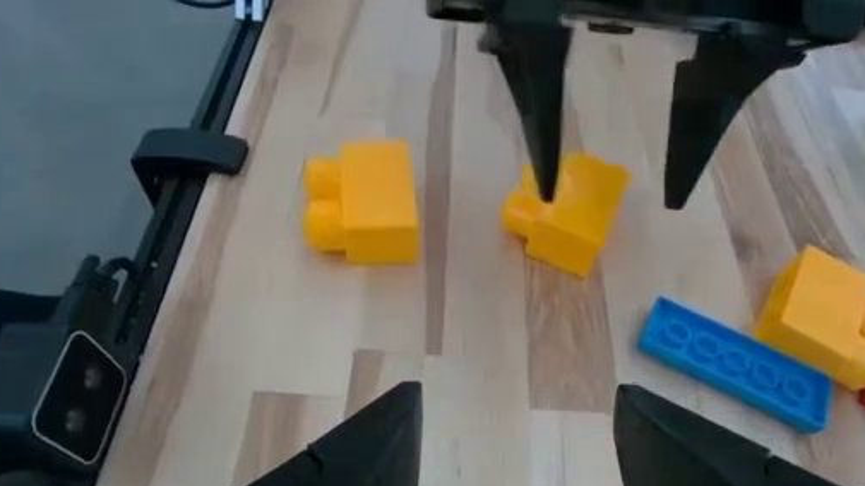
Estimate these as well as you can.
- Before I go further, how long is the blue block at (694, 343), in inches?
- approx. 3.8 in
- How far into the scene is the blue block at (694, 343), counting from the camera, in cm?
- approx. 28.8 cm
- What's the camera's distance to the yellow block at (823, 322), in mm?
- approx. 282 mm
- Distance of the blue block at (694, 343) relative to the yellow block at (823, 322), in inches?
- approx. 2.6 in
